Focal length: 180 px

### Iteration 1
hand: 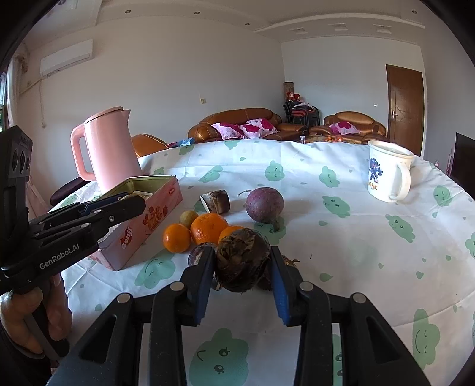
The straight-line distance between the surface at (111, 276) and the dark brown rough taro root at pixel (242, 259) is 7.7 inches.
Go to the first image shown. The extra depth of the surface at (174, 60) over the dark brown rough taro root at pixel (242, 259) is 76.3 inches.
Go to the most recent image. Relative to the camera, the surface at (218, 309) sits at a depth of 5.7 inches.

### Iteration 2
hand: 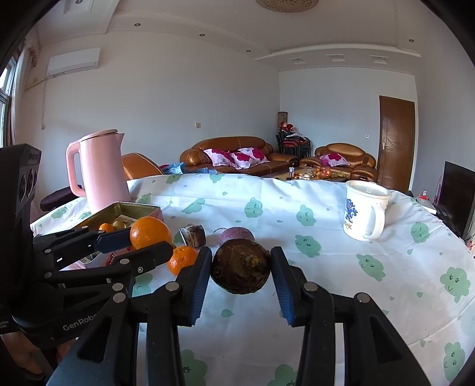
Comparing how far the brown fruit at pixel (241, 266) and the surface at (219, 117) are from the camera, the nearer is the brown fruit at pixel (241, 266).
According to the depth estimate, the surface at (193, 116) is 108.5 inches from the camera.
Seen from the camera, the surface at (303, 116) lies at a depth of 155.5 inches.
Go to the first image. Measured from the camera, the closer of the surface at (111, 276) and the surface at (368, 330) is the surface at (368, 330).
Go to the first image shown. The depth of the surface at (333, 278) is 6.1 inches.
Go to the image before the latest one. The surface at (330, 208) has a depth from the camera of 10.3 inches.
